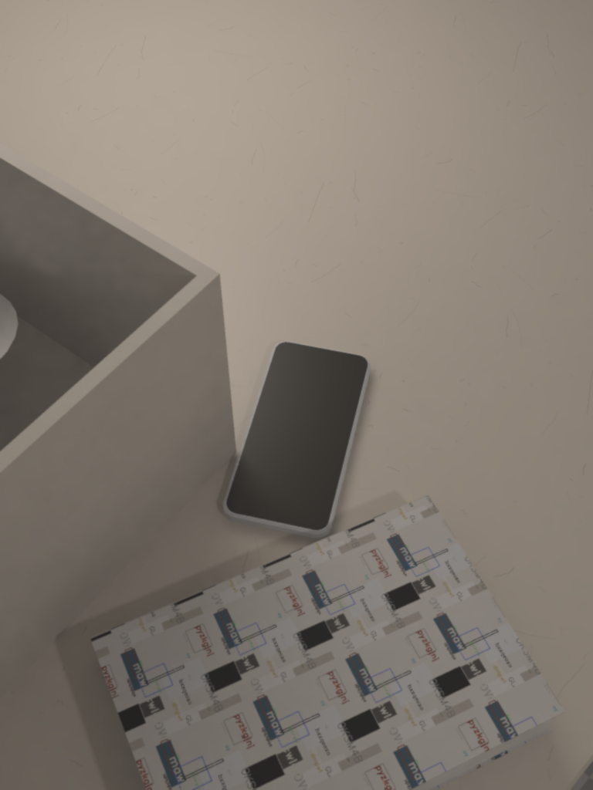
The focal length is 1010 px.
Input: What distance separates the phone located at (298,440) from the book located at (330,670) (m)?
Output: 0.164 m
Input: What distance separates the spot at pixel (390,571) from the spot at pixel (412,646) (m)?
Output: 0.046 m
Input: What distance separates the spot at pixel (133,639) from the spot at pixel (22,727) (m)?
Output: 0.079 m
